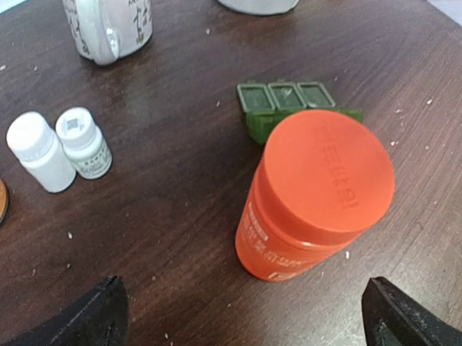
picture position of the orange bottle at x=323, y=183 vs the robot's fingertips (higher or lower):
higher
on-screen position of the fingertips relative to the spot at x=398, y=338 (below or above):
above
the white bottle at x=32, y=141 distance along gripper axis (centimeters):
7.0
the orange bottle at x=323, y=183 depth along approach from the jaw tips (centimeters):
2.0
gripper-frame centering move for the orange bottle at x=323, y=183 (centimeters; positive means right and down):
+2.6, -3.5
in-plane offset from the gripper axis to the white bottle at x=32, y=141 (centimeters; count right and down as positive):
-13.0, -2.9
